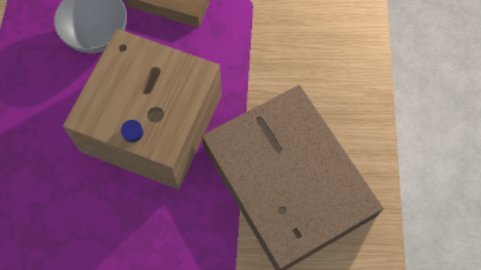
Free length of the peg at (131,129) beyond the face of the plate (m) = 0.009
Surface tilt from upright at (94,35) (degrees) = 89
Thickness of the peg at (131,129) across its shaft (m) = 0.022
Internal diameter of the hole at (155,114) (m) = 0.018
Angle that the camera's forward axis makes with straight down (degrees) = 22
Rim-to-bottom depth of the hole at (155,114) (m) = 0.009
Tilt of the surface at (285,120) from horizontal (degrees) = 0
